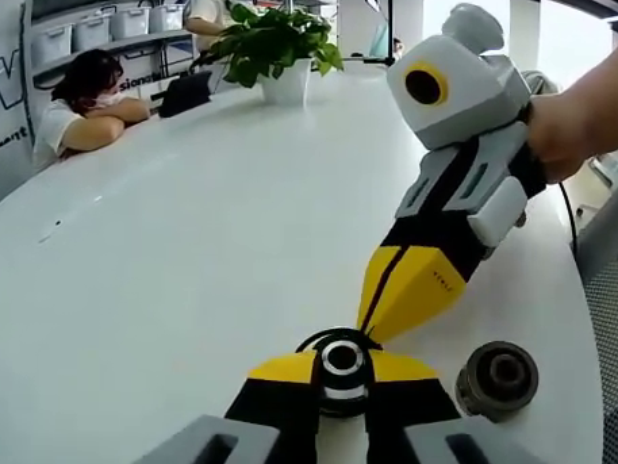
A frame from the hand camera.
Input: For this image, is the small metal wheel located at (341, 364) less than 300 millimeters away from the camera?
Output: yes
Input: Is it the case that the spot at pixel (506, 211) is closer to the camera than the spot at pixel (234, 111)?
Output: yes
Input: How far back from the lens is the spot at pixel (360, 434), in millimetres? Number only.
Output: 108
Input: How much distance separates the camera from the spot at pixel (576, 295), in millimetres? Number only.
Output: 142
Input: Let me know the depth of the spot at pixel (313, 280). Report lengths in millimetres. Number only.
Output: 196
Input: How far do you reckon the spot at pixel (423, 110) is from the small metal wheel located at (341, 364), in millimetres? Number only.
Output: 146
